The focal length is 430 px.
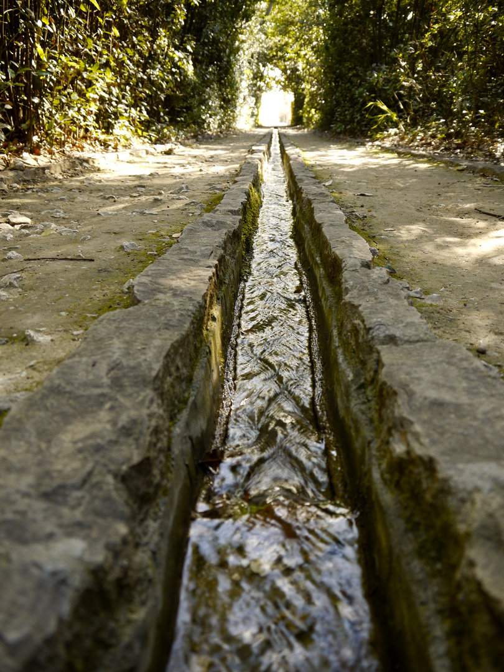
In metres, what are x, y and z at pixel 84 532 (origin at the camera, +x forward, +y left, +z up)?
(0.82, 0.32, -0.38)

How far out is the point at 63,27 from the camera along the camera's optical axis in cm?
490

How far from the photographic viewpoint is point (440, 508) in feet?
3.06

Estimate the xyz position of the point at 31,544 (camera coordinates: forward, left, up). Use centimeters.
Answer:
(76, 39, -37)

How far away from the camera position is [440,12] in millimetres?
8000

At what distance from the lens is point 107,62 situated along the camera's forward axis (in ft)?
19.8

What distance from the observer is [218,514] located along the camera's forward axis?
1.43 meters

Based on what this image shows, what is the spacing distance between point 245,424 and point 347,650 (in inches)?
39.1

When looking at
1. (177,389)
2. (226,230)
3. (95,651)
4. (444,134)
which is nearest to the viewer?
(95,651)

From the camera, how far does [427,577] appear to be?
931mm

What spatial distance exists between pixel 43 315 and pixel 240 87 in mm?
17326

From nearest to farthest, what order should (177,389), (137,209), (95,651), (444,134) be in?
(95,651)
(177,389)
(137,209)
(444,134)

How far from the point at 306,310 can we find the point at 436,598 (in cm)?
225

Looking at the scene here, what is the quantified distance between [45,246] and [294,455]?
87.5 inches

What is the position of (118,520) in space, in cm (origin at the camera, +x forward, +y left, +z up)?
(89, 28, -38)

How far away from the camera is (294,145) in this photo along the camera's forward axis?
9.30 metres

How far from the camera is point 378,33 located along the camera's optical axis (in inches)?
394

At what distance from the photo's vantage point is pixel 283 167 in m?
8.79

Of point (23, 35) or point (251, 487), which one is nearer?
point (251, 487)

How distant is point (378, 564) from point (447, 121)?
807cm

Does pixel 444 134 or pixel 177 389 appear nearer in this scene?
pixel 177 389

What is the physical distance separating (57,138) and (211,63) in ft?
29.9
